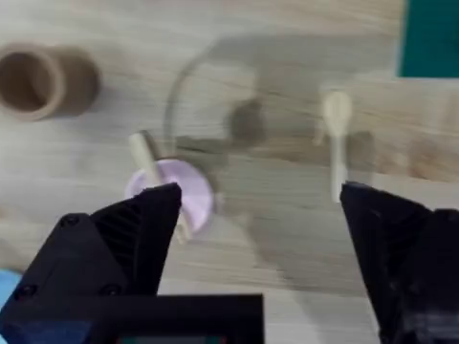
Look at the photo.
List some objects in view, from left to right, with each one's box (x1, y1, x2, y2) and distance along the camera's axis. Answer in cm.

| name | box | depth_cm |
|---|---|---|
| pink round plate | [125, 159, 213, 233] | 33.5 |
| beige wooden stick | [128, 132, 191, 244] | 31.7 |
| beige wooden stick | [321, 91, 353, 203] | 33.2 |

